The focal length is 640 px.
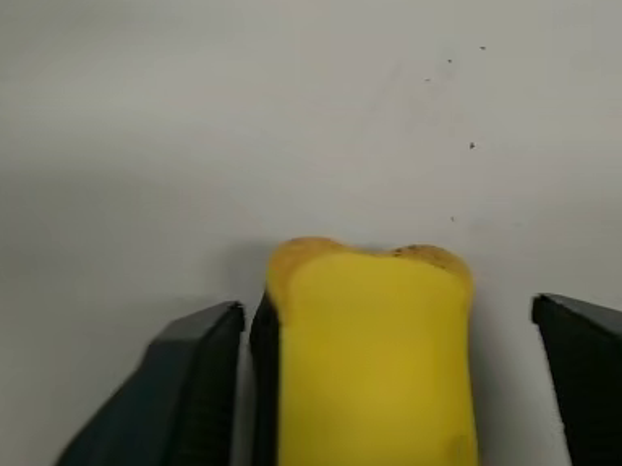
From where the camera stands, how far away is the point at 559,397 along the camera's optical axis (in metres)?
0.10

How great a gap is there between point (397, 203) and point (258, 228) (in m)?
0.03

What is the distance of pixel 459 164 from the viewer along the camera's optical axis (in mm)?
136

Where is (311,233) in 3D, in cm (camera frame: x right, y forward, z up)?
(0.0, 12.6, 0.0)

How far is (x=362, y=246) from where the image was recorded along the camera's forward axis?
125 mm

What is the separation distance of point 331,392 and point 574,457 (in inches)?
1.43

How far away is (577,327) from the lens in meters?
0.09

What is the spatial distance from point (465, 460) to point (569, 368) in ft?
0.07

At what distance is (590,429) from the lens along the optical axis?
0.275 feet

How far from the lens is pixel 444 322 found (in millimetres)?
102

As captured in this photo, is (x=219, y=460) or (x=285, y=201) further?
(x=285, y=201)

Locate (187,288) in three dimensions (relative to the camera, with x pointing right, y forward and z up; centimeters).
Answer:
(-2.3, 11.8, -1.0)

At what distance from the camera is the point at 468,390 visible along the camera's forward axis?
0.329 ft

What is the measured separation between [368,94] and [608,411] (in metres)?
0.09

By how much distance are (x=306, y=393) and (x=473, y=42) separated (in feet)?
0.32

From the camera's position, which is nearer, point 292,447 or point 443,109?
point 292,447

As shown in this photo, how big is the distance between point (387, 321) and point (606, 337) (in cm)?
3.2

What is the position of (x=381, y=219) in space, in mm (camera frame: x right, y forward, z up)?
(14, 129, 3)

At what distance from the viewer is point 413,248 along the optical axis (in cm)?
11.3

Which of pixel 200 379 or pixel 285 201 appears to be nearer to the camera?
pixel 200 379

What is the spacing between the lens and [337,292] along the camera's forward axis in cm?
9.9
